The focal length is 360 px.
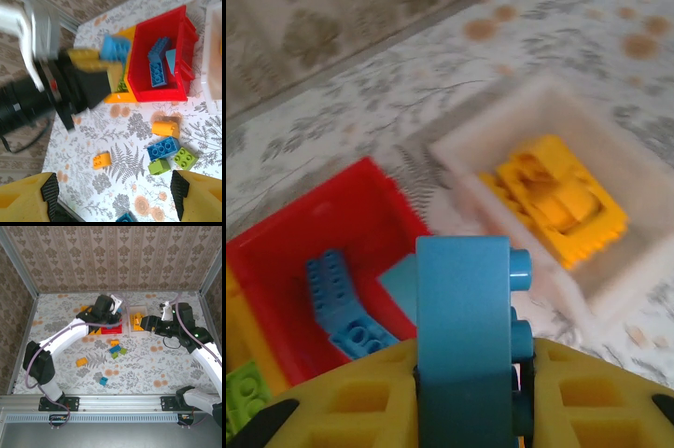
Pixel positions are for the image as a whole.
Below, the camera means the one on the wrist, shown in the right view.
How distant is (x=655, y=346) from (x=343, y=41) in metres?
0.448

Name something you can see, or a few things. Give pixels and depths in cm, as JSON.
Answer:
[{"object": "held brick", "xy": [464, 308], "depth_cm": 7.1}]

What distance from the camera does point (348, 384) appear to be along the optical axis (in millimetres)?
70

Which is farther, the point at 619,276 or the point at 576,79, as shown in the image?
the point at 576,79

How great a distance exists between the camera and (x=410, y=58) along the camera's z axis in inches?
16.34

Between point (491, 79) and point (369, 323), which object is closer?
point (369, 323)

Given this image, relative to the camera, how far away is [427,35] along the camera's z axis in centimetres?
42.8

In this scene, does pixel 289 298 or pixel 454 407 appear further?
pixel 289 298

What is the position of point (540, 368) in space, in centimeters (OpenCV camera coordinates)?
(1.8, 2.9, 7.2)

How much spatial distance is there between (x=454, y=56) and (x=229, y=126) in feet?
0.841

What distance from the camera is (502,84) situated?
390 millimetres

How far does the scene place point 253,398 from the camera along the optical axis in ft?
0.826

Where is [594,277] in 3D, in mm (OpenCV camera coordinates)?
(121, 45, 297)

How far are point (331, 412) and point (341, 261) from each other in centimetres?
23.9

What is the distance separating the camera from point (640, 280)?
0.841 feet

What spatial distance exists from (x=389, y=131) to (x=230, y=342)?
0.236 meters

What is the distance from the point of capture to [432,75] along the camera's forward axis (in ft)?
1.317

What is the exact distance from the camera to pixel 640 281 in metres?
0.257
